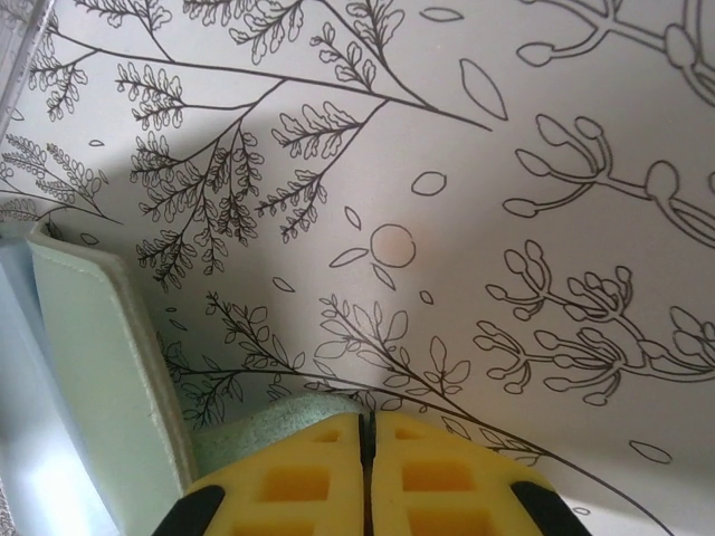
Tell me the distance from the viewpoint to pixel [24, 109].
Roughly 11.1 centimeters.
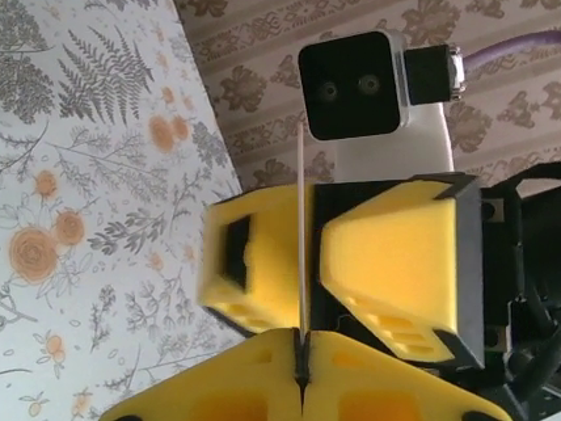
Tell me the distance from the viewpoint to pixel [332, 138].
Roughly 21.4 centimeters.
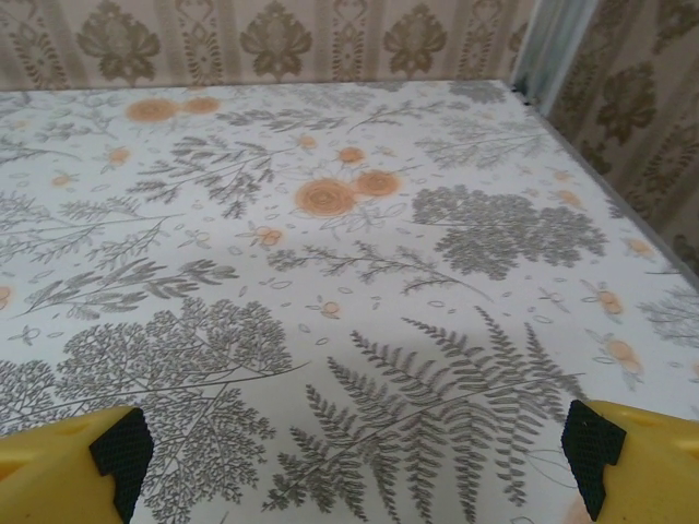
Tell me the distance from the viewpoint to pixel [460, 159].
Roughly 34.0 centimeters.
